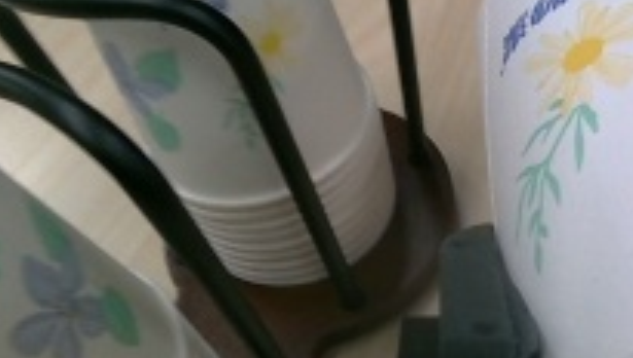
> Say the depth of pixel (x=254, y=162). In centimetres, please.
18.8
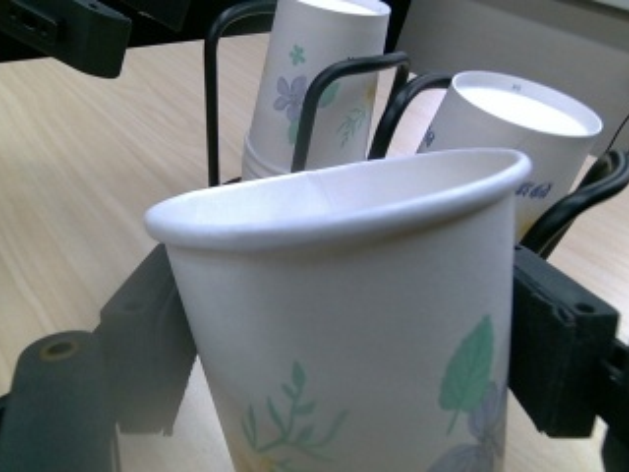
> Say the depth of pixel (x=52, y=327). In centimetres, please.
20.5
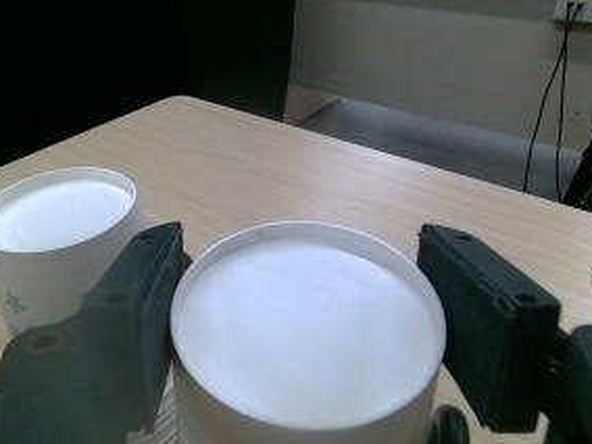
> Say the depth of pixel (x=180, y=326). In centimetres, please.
8.2
